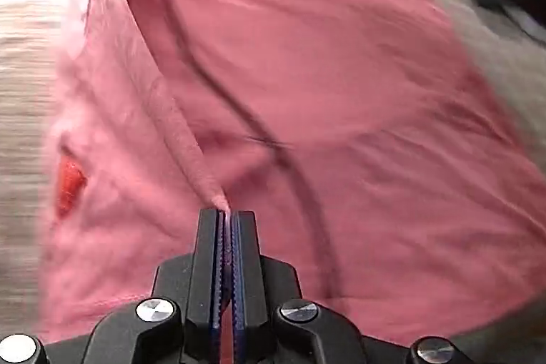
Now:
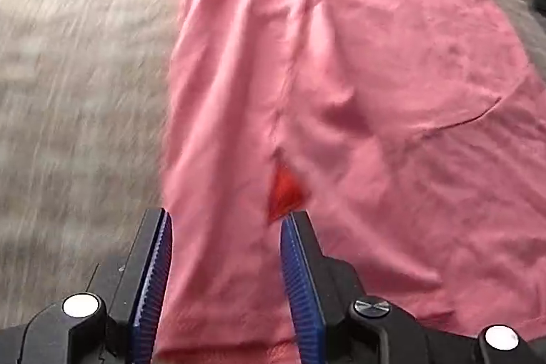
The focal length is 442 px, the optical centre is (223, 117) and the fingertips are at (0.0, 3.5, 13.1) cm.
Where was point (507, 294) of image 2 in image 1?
[448, 284]
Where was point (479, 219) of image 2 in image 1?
[416, 213]
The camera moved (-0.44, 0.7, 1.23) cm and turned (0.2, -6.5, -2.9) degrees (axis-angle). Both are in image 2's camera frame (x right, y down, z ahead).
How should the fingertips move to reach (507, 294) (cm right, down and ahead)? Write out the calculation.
In image 1: (448, 284)
Lens distortion: too large to triangulate
Depth by eye ≈ 17.8 cm
Right of the camera ≈ 14.5 cm
Down from the camera ≈ 9.0 cm
From the fingertips = (right, down, depth) - fingertips = (14.5, 9.0, 17.8) - (0.0, 3.5, 13.1) = (14.5, 5.5, 4.7) cm
Would closing now pinch that exact spot? no
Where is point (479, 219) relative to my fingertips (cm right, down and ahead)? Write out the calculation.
In image 1: (416, 213)
Lens distortion: too large to triangulate
Depth by eye ≈ 20.7 cm
Right of the camera ≈ 13.9 cm
Down from the camera ≈ 5.5 cm
From the fingertips = (right, down, depth) - fingertips = (13.9, 5.5, 20.7) - (0.0, 3.5, 13.1) = (13.9, 2.0, 7.6) cm
Would closing now pinch that exact spot? no
